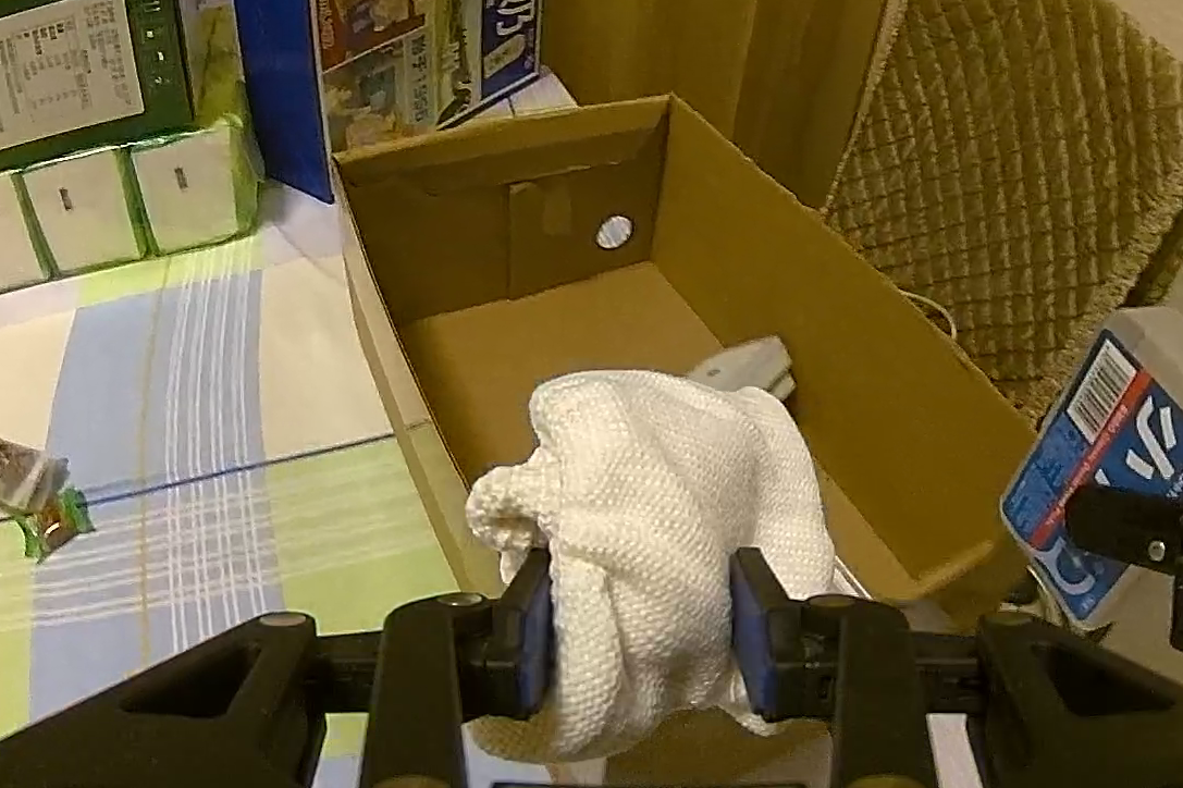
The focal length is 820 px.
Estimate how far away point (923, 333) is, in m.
0.35
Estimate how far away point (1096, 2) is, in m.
0.64
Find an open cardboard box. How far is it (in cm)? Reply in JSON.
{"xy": [890, 372], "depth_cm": 38.2}
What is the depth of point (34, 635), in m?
0.31
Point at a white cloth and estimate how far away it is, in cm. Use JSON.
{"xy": [673, 505], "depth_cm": 13.8}
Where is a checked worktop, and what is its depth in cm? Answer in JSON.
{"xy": [128, 372], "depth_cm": 44.5}
